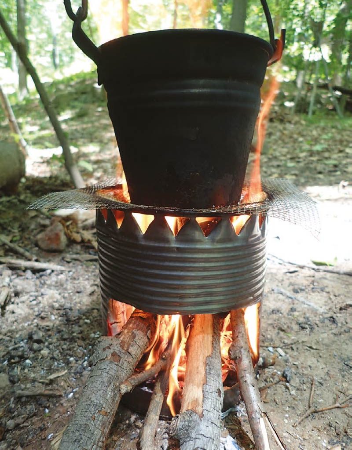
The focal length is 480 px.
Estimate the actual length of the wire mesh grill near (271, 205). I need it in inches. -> About 10.3 in
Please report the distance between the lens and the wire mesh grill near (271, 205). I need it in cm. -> About 42.5 cm
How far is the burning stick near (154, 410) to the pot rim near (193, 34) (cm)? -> About 31.3 cm
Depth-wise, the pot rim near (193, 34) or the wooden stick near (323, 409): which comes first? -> The pot rim
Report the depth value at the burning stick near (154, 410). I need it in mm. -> About 412 mm
